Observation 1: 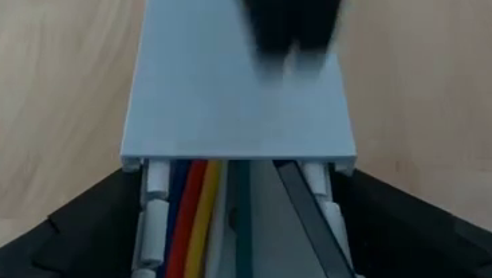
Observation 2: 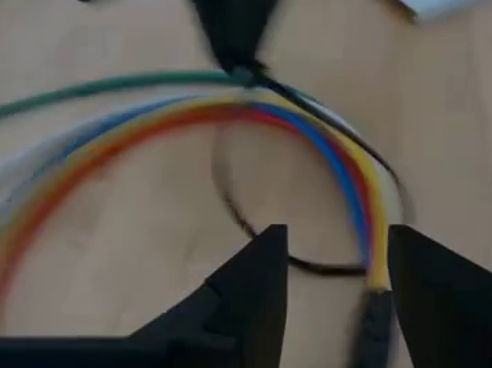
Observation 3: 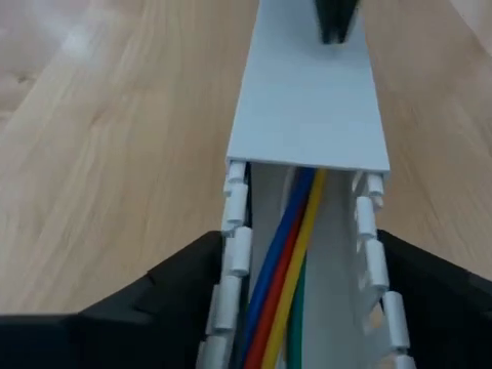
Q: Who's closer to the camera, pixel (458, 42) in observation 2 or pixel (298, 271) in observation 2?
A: Pixel (298, 271) in observation 2
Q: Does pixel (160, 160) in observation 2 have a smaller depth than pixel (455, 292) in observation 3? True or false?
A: False
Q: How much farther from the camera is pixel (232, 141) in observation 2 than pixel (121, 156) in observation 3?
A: 57 mm
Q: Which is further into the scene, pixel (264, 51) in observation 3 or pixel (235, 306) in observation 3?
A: Pixel (264, 51) in observation 3
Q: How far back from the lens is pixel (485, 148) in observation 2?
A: 198 mm
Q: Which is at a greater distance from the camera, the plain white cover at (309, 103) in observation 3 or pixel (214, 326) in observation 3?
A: The plain white cover at (309, 103) in observation 3
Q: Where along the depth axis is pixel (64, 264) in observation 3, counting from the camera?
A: 129 mm
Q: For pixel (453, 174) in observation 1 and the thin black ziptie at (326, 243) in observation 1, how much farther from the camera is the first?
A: 53 mm
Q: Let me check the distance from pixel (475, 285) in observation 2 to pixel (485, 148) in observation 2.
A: 151 mm
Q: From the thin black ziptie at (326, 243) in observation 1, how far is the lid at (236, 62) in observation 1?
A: 47 mm
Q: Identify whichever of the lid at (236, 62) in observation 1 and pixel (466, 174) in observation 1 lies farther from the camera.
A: Pixel (466, 174) in observation 1
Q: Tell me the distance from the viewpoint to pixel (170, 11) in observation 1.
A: 115 mm
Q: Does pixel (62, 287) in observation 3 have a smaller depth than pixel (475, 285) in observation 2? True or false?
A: False
